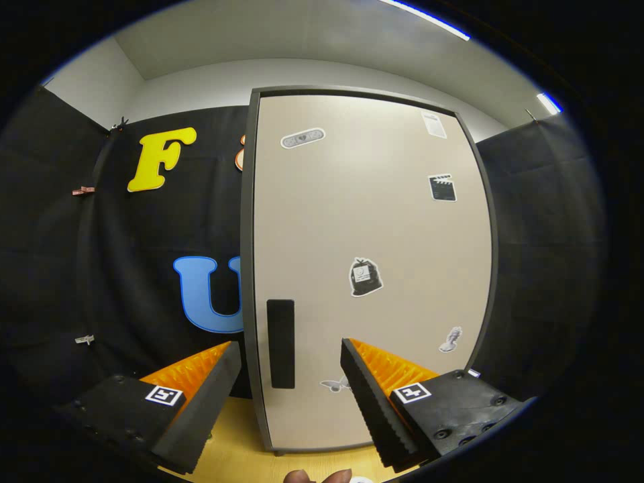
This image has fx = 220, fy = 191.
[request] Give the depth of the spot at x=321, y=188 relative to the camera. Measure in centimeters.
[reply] About 25.6 cm from the camera.
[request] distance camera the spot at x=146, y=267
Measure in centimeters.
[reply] The camera is 56.9 cm from the spot at x=146, y=267.
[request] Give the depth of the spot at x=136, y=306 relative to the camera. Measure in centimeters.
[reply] It's about 52.8 cm away.
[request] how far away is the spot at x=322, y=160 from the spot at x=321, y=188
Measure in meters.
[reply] Just about 0.044 m.
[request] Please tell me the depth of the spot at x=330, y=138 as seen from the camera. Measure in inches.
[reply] About 10.3 in from the camera.
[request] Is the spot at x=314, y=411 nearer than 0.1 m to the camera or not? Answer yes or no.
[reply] No
